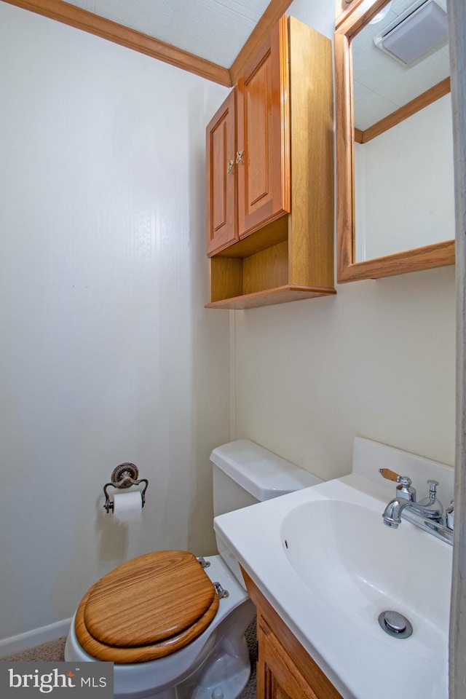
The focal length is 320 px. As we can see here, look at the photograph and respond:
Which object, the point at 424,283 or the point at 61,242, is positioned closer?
the point at 424,283

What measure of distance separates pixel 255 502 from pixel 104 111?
5.53 feet

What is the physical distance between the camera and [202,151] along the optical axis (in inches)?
61.7

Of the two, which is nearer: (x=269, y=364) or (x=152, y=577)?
(x=152, y=577)

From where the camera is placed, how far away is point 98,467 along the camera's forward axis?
4.45 ft

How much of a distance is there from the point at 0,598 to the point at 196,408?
3.34 feet

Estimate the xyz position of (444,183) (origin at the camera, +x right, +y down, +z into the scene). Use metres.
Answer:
(0.46, -0.36, 0.70)

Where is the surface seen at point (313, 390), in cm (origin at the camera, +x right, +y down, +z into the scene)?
(28, 14, 111)

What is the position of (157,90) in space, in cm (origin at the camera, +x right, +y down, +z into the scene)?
(-34, -118, 145)

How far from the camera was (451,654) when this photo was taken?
0.79 ft

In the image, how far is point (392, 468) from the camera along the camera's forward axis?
82 centimetres

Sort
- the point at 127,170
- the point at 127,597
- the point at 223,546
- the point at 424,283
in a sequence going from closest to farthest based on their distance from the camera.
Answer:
1. the point at 424,283
2. the point at 127,597
3. the point at 223,546
4. the point at 127,170

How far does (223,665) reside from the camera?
1.06 metres

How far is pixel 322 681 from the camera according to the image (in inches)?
17.8

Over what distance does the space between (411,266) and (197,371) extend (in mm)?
1069

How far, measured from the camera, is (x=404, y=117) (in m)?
0.79

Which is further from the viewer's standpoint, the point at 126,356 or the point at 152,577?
the point at 126,356

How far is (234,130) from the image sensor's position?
1.21 m

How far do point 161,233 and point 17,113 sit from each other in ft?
2.19

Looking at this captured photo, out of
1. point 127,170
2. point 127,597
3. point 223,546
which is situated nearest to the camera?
point 127,597

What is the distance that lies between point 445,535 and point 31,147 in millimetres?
1778

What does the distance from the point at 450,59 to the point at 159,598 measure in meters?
1.23

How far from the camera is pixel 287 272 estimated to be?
1238mm
